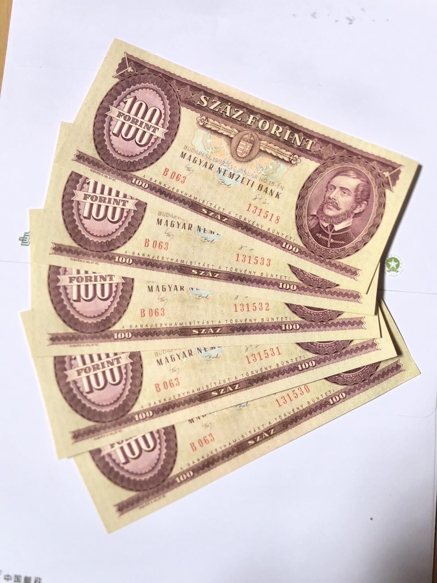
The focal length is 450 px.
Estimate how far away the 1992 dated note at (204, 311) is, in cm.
23.0
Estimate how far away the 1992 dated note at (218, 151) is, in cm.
23.7
